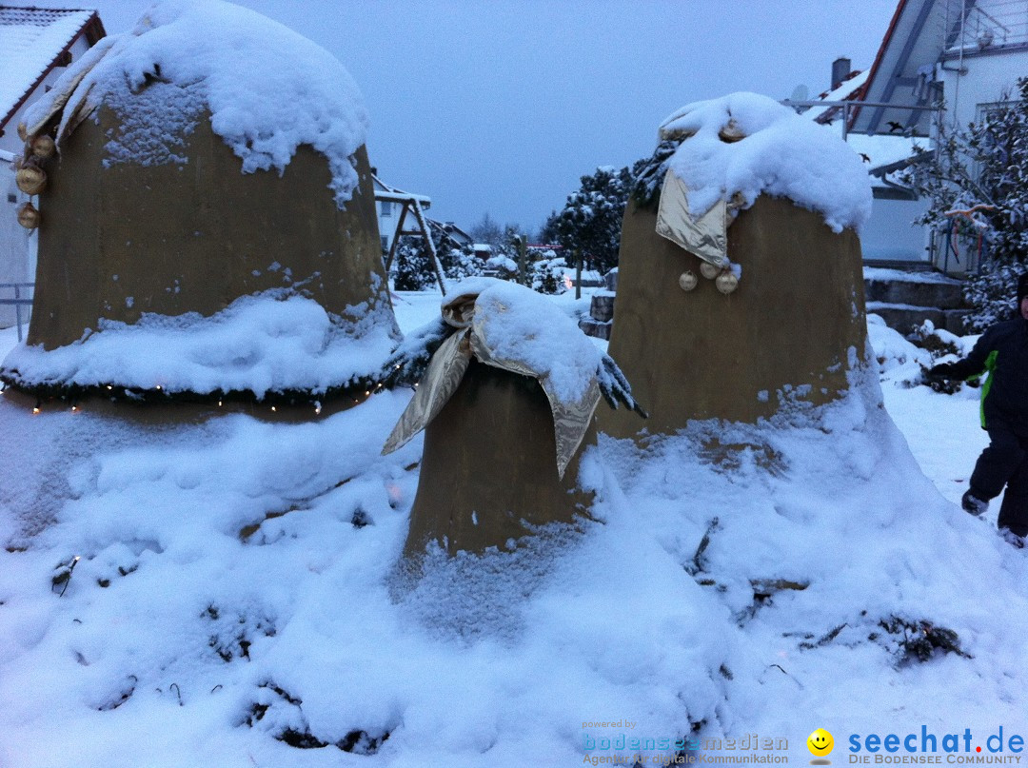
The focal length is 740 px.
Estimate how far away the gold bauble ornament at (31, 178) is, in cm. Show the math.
Opposite edges: (15, 180), (47, 180)
True size ≈ 13.8 cm
Size in pixels = 47 − 15 = 32 px
Distance from the camera = focal length × true size / size in pixels = 740 × 13.8 / 32 = 319.1 cm
